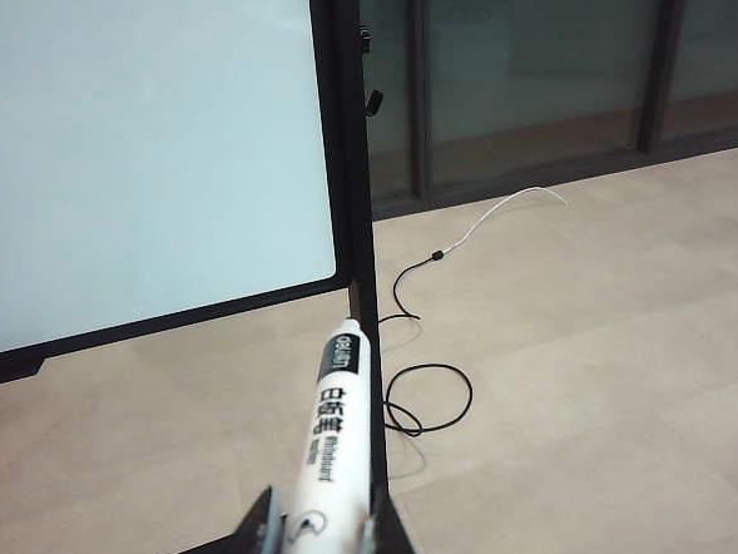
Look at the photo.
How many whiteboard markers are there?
Just one.
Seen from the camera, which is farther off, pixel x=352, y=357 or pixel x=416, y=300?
Pixel x=416, y=300
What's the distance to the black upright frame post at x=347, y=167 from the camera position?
0.51 m
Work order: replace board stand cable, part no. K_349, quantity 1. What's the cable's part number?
The cable's part number is K_349.
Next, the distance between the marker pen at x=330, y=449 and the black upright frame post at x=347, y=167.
0.43 m
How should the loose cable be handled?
Lift it gently and coil it loosely, without tugging on its connector.
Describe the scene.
A gripper holds a white marker with black printing in front of a black-framed board or screen. A black and white cable lies loosely on the pale beige floor. Dark-framed glass panels stand in the background.
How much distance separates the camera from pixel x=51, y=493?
1.21 m
